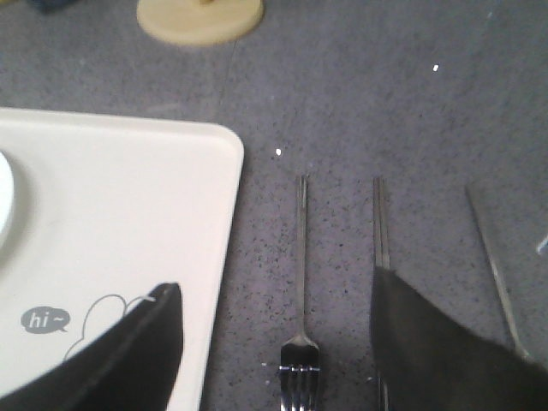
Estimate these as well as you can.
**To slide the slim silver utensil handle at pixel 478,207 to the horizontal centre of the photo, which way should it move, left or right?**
left

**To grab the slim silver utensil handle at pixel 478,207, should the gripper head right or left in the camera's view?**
right

